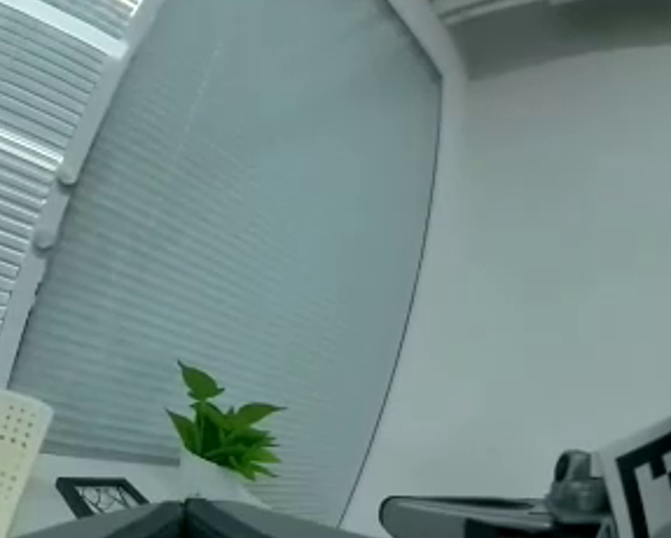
- Is it the spot at (104,183) or the spot at (386,216) that's closer to the camera?
= spot at (104,183)
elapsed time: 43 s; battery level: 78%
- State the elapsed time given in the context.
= The elapsed time is 43 s.
- In this image, which is closer: the potted plant seen at (223,433) or the spot at (412,97)?
= potted plant seen at (223,433)
- distance camera the spot at (377,373)
In centimeters, please. Leave out the unit.
= 112.7
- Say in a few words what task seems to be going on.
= No clear task visible
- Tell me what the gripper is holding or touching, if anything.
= The gripper doesn't appear to be holding or touching anything.
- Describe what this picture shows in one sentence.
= A tilted, upward-looking view shows a green plant in a white pot beside a window covered by a pale blind, with a small dark-framed item, a perforated cream object, a plain wall and dark gripper parts along the bottom edge.
- Depth estimate for the spot at (480,321), please. In centimeters, please. Leave out the unit.
= 118.4
